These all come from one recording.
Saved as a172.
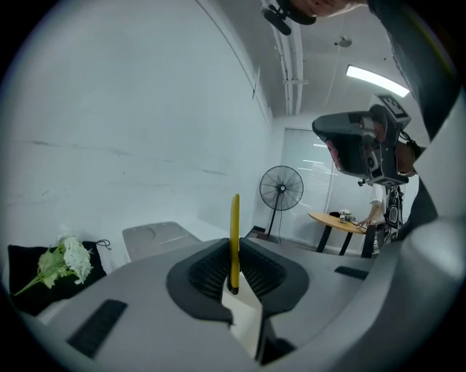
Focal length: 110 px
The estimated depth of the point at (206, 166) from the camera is 0.68 m.
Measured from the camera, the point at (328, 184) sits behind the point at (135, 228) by 1.54 m.
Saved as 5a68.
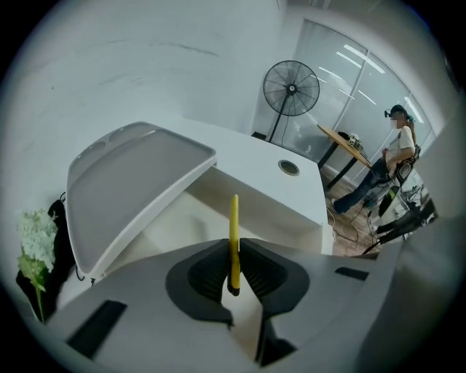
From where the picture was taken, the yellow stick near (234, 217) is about 0.11 m away.
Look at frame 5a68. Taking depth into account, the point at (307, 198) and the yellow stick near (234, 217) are 0.23 m apart.
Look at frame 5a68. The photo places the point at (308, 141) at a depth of 1.84 m.
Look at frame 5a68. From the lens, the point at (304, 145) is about 1.94 m away.
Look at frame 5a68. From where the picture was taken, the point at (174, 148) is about 0.15 m away.
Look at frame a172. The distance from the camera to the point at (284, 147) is 2.16 m.
